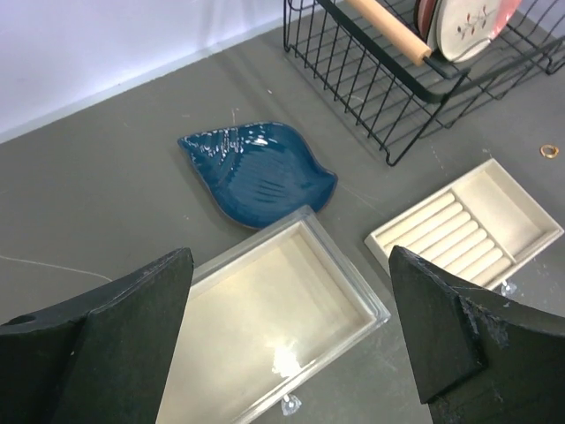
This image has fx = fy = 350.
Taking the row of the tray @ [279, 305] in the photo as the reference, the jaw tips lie above it.
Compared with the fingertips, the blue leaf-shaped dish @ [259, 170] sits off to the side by 4.1cm left.
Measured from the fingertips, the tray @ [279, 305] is 23.4cm away.
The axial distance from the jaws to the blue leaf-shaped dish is 26.6cm.
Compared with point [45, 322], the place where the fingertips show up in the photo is higher.
